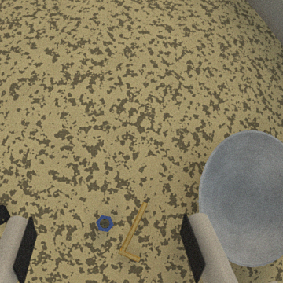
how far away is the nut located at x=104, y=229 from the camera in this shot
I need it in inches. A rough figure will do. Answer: 11 in
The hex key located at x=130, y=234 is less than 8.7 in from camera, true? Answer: no
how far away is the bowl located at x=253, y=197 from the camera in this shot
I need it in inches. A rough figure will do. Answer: 13 in
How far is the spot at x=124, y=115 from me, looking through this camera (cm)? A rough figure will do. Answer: 34 cm
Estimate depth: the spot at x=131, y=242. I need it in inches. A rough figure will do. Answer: 12 in
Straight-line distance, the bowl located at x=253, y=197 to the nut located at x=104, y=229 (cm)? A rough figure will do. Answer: 22 cm
